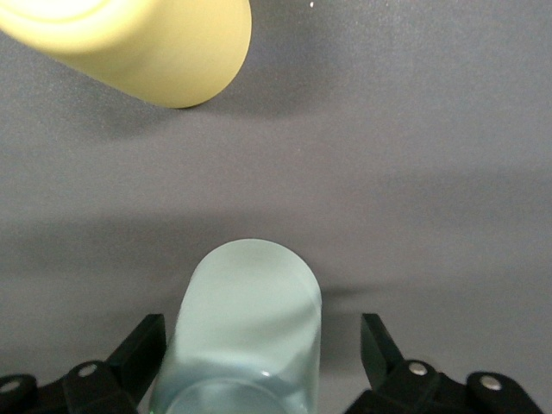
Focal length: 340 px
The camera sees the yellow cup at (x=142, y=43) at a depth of 8.6 centimetres.
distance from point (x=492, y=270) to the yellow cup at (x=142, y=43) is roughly 19.6 centimetres
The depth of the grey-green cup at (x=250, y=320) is 12.5 centimetres.
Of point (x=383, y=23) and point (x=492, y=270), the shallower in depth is point (x=383, y=23).
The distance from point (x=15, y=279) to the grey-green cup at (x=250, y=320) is 14.8 centimetres.
